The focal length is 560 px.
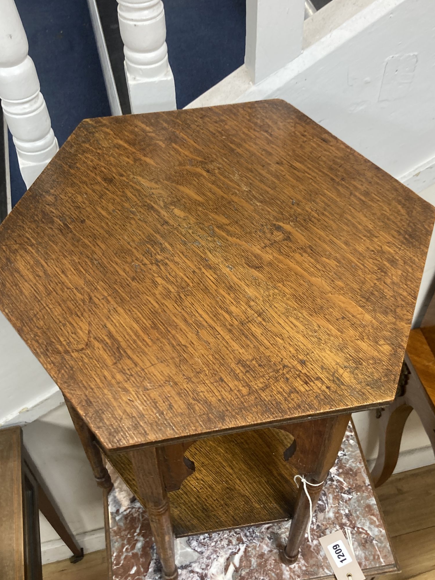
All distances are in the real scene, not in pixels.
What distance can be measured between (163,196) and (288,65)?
0.94 ft

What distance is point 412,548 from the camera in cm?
159

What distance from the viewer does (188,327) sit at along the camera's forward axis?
1.77 feet

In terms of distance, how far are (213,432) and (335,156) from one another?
38 cm

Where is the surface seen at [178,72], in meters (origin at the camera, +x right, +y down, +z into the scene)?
(-0.07, -0.40, 1.04)

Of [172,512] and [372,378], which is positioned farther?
[172,512]

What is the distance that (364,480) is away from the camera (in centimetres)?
112

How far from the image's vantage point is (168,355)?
52 cm

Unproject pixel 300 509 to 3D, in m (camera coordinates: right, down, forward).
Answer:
(0.12, 0.31, 0.80)

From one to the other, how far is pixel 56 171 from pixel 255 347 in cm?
34

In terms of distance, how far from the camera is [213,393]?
1.64 ft

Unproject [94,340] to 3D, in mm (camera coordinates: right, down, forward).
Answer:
(-116, 47, 531)

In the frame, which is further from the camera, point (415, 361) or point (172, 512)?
point (415, 361)

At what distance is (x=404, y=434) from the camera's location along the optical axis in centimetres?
159

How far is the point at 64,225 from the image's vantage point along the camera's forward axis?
2.04 feet

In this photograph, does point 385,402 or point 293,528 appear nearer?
point 385,402

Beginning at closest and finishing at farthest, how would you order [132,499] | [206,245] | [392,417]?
[206,245] < [132,499] < [392,417]

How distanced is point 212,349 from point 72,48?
37.1 inches

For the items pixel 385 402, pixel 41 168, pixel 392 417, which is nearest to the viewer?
pixel 385 402

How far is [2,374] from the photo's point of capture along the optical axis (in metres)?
0.98

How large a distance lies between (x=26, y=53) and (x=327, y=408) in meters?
0.56

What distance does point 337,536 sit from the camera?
98 centimetres

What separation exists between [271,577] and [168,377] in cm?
67
